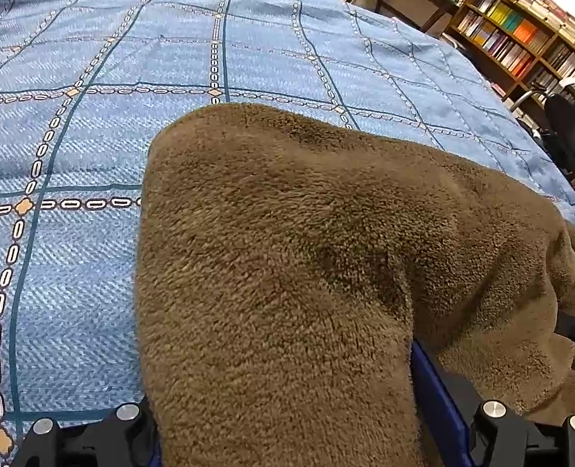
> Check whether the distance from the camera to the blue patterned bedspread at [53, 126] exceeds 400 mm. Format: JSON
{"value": false}
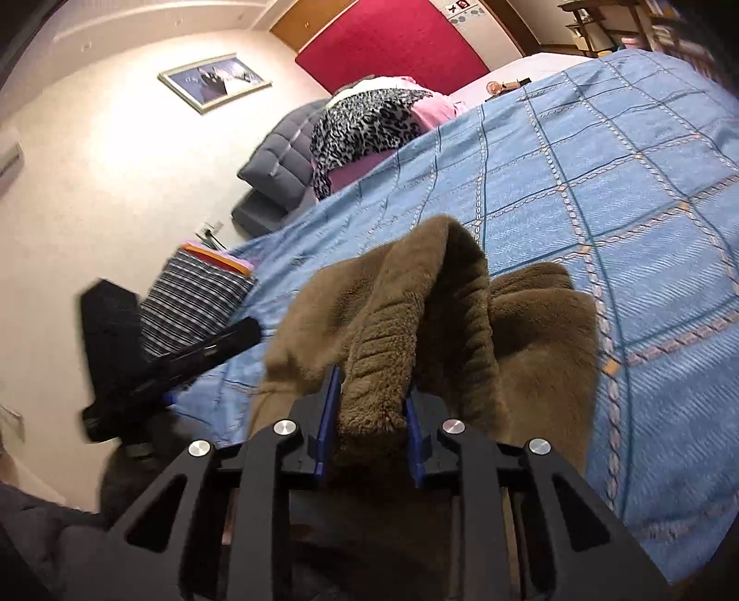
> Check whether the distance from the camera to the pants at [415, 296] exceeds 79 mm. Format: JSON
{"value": true}
